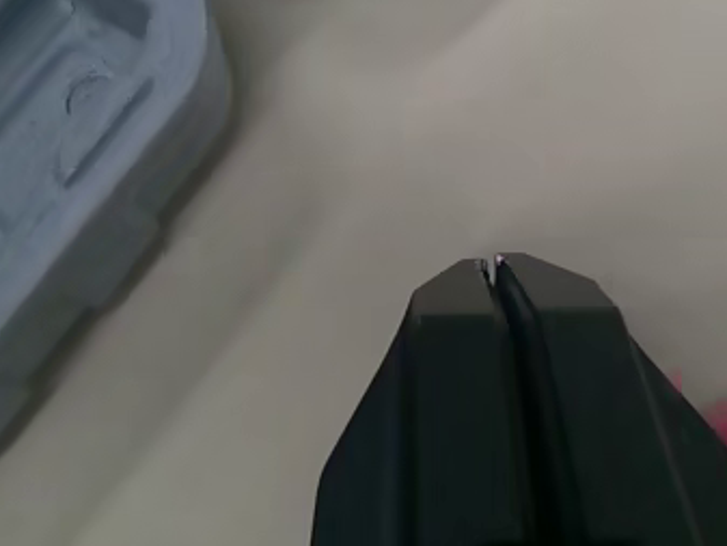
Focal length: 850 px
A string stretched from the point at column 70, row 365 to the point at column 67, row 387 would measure 0.3 cm.
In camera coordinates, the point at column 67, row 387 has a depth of 14.1 cm.
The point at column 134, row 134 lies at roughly 11.4 cm from the camera.
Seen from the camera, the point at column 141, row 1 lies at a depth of 11.9 cm.
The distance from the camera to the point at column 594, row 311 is 7.4 cm.
